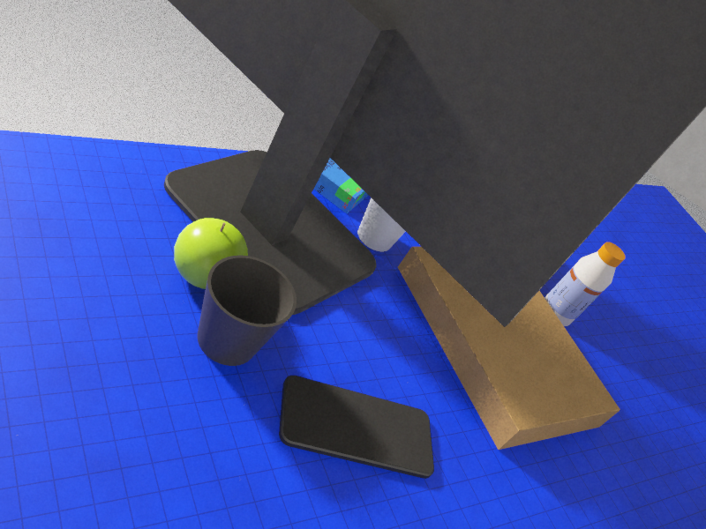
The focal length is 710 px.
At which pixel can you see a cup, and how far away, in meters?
(247, 301), 0.676 meters

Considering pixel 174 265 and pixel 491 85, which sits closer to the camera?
pixel 491 85

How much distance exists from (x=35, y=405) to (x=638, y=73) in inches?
20.30

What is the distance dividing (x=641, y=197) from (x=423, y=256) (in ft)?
2.195

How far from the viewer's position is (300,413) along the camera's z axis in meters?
0.640

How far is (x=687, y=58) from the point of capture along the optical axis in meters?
0.491

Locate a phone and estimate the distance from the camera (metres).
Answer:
(356,427), 0.656 metres

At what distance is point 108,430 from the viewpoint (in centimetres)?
56.0

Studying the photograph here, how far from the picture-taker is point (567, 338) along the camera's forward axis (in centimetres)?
84.1

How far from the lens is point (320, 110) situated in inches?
26.50

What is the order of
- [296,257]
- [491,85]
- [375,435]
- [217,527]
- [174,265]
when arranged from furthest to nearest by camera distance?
[296,257], [174,265], [375,435], [491,85], [217,527]

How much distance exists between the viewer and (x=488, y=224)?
629 millimetres

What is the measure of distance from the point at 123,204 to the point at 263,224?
5.77 inches

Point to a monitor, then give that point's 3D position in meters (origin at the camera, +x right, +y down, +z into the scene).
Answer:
[447,129], at (0.083, -0.119, 0.625)

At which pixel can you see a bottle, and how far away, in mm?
(584, 283), 875 mm

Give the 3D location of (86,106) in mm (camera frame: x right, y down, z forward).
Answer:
(-853, -508, 2278)

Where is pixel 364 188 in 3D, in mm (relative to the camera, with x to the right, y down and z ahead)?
(12, -76, 703)

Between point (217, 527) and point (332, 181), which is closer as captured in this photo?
point (217, 527)

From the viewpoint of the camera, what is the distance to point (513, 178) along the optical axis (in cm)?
60.0

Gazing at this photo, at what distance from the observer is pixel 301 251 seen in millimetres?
788

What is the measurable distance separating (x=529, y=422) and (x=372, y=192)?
27.9cm
